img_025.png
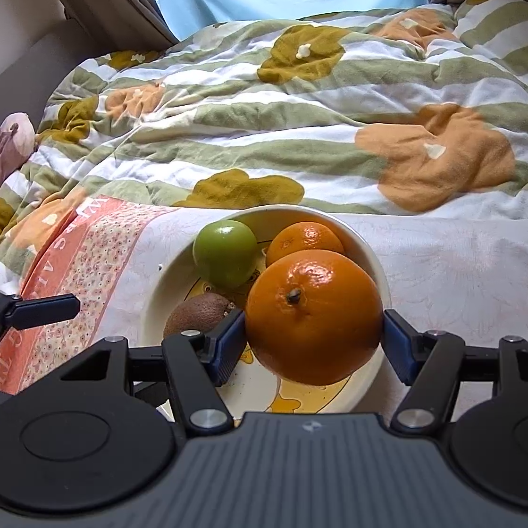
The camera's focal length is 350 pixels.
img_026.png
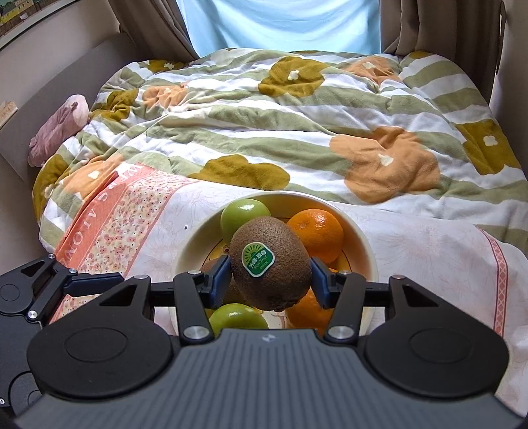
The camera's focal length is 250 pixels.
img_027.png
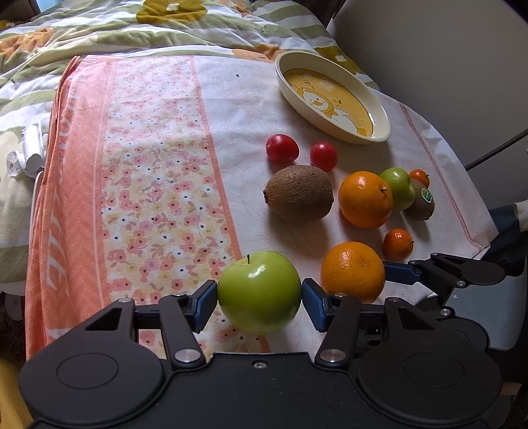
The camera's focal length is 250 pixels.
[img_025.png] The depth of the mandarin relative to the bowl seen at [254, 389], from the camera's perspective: closer.
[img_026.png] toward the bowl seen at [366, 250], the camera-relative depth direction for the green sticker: farther
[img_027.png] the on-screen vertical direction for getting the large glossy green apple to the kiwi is up
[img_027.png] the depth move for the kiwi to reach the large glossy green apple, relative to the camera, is closer
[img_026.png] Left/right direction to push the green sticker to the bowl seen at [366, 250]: right.
